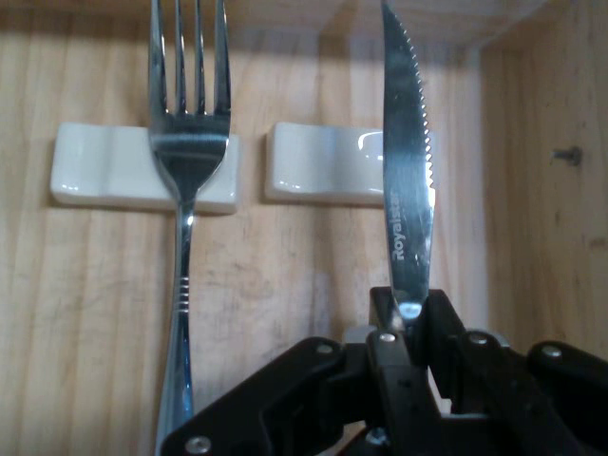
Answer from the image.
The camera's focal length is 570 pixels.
Input: How far does the camera sit from the steel knife at (406,181) in cm?
Output: approx. 18.0 cm
Input: Let me know the depth of the fork at (189,143). I need it in cm.
Output: approx. 23.7 cm
Input: Along the viewing direction, how far away is pixel (375,196) in cm?
Output: approx. 25.7 cm
Input: How far does pixel (150,432) lie from the point of view of this shot in cm?
Output: approx. 23.6 cm
Input: how far away is the steel knife at (406,181) from the fork at (189,143)
I need it in cm.
Output: approx. 10.0 cm
Input: What's the spatial distance between pixel (431,22) and pixel (150,432) in cm?
Output: approx. 22.1 cm
